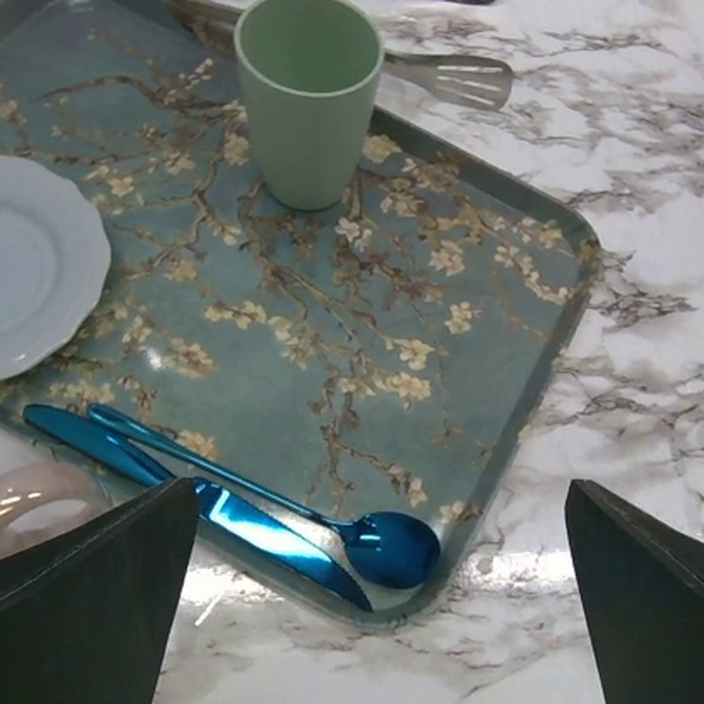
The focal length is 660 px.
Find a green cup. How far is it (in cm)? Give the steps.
Pixel: (311, 54)
Endpoints: (245, 105), (372, 105)
Size in pixels = 372 - 245 = 127 px
True size ~ 6.8 cm
Distance = focal length * true size / size in pixels = 660 * 6.8 / 127 = 35.3 cm
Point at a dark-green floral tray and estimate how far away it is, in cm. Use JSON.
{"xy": [357, 353], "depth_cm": 40.0}
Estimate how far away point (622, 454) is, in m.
0.41
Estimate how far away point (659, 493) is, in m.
0.40
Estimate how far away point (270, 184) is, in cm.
41.4
